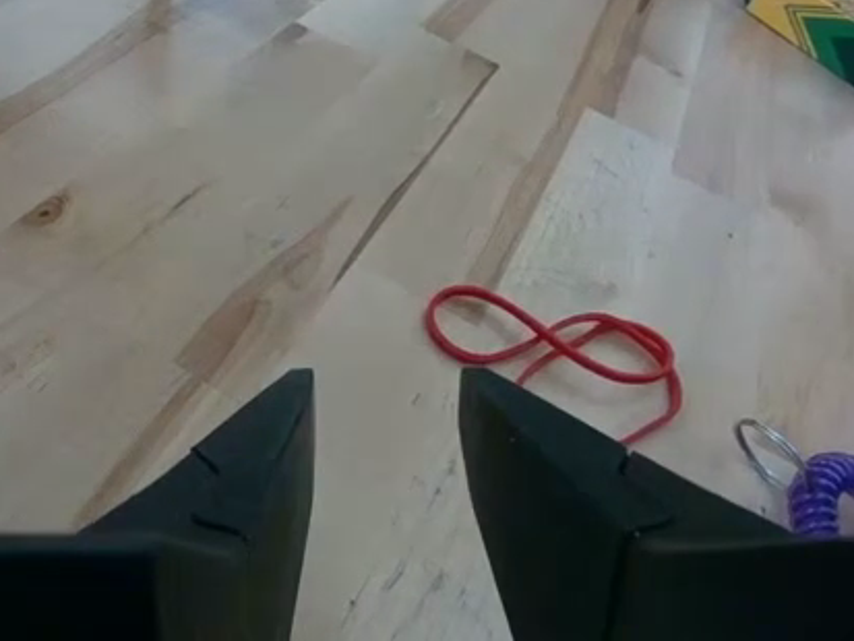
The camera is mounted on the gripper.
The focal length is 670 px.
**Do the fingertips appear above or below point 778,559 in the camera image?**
Above.

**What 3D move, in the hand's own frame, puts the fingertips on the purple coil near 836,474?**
12.9 cm right, 5.9 cm down, 5.7 cm forward.

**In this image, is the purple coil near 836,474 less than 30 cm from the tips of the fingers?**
Yep.

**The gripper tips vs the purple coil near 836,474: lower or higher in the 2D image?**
Higher.

